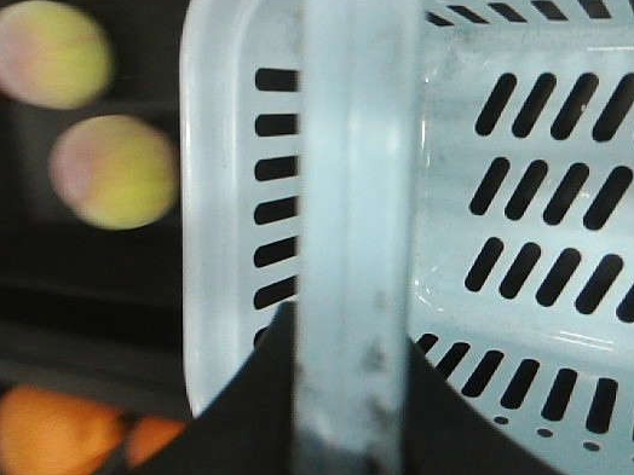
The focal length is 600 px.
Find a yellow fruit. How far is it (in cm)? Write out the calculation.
Position in the image: (111, 163)
Edges: (113, 115), (113, 229)
Apparent size = 229 - 115 = 114 px
Actual size: about 7.7 cm
Distance = focal length * actual size / apparent size = 600 * 7.7 / 114 = 40.5 cm
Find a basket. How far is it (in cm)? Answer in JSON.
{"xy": [571, 289], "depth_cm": 28.4}
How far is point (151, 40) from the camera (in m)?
0.424
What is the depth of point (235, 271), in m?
0.225
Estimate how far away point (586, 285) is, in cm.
28.1
